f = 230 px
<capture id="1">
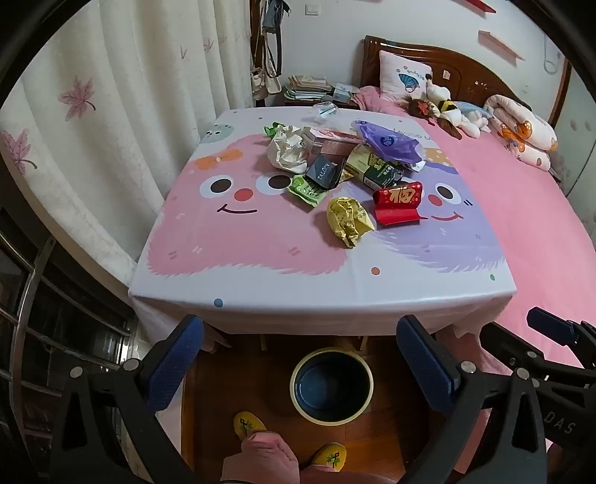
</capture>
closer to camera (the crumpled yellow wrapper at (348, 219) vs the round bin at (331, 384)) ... The crumpled yellow wrapper
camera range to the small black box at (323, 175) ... 37.4 cm
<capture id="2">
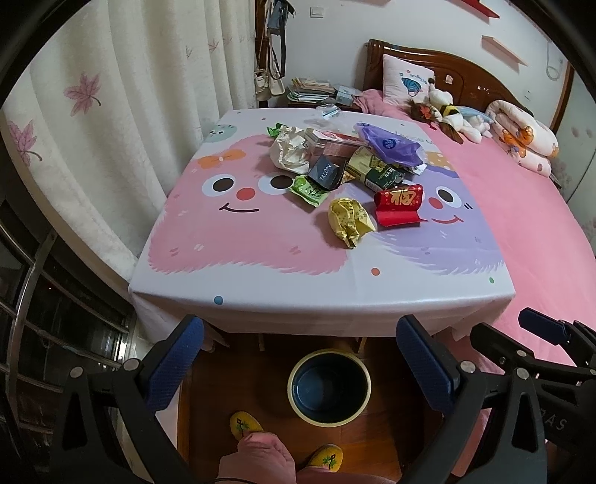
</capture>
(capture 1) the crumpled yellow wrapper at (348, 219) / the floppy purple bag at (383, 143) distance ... 18.9 cm
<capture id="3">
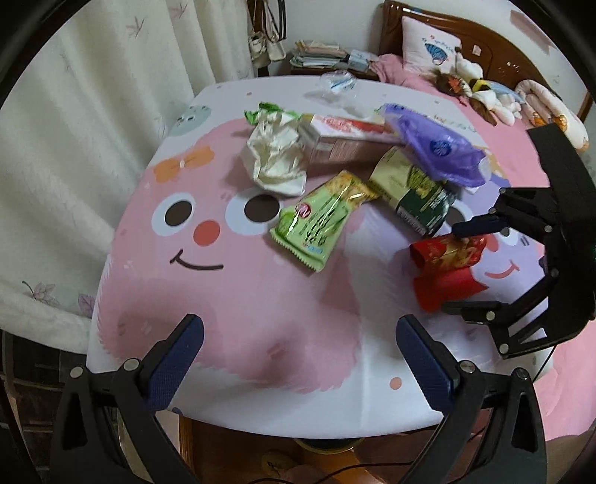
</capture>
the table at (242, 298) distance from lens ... 21.4 cm
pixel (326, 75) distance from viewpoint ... 33.3 cm
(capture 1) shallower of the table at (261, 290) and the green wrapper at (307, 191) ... The table
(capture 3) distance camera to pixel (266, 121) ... 23.3 cm
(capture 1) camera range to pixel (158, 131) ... 38.0 cm
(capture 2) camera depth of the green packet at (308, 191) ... 37.1 cm
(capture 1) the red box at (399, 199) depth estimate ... 34.0 cm
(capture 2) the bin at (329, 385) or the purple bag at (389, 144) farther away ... The bin
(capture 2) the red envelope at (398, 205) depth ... 34.7 cm
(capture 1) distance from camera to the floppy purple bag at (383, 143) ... 36.5 cm
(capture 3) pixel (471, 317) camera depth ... 12.4 cm
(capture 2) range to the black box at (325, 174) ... 37.9 cm
